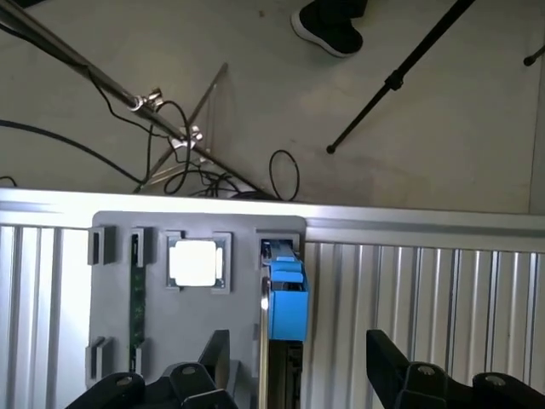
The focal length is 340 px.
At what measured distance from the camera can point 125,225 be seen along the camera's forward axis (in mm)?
324

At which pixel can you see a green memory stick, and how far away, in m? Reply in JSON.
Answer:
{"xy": [135, 294], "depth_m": 0.312}

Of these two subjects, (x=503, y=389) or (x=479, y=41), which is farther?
(x=479, y=41)

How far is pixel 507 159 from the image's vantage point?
1183mm

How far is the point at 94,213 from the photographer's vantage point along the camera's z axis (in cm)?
33.0

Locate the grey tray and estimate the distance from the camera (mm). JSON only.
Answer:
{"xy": [169, 332], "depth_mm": 327}

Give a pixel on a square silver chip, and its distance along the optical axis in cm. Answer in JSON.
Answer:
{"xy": [195, 262], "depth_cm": 31.3}

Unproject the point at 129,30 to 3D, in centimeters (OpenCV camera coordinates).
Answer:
(-50.4, -62.8, 117.0)

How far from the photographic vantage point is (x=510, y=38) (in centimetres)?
120.3

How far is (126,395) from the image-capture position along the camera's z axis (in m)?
0.083

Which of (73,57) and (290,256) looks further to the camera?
(73,57)

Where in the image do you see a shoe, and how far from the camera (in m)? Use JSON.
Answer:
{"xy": [329, 24], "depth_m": 1.137}

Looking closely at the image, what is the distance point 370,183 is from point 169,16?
918 mm

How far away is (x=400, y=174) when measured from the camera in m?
1.174

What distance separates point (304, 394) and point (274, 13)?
121.9 centimetres

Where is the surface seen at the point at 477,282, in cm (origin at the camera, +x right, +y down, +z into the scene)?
(20.9, 7.5, 33.7)

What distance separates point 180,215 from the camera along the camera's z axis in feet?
1.069

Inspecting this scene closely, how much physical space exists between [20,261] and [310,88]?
3.429ft

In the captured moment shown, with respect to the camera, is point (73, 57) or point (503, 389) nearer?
point (503, 389)

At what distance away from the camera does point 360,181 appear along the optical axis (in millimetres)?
1170

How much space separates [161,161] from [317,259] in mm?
666
